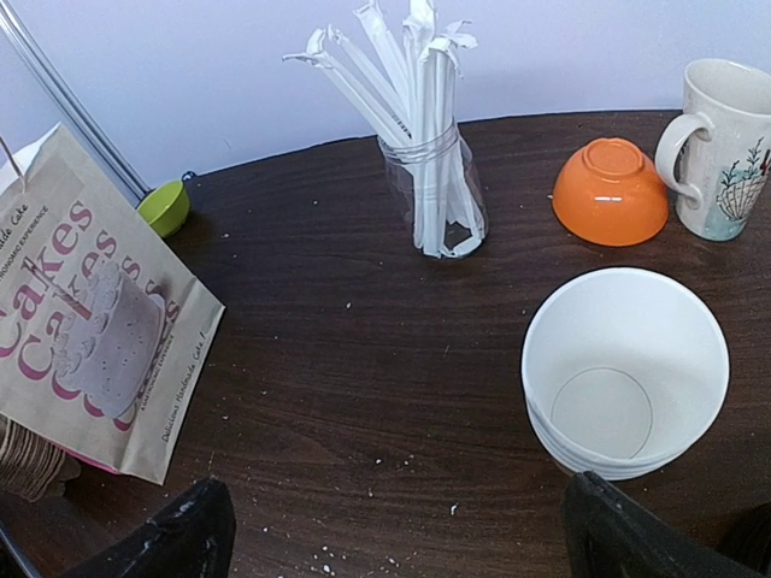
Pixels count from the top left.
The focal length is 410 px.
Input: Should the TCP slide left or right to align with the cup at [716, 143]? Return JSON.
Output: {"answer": "right"}
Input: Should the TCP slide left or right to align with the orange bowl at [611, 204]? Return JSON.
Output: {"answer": "right"}
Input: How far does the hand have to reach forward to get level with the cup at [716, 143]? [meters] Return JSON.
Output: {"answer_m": 0.180}
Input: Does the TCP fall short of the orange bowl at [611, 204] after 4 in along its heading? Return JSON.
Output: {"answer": true}
